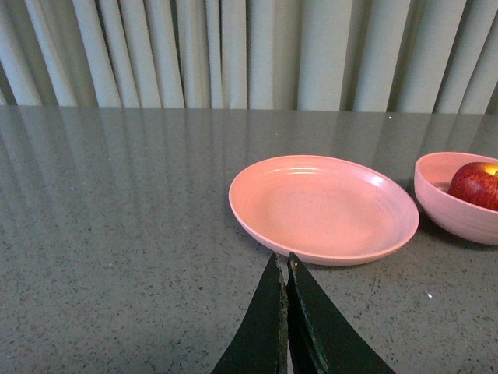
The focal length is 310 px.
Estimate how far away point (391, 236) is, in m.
0.306
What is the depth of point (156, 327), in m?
0.231
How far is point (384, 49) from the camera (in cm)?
64.2
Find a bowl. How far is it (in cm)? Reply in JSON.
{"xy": [472, 222], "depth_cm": 28.3}
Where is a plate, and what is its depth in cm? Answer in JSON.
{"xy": [331, 210], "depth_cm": 35.7}
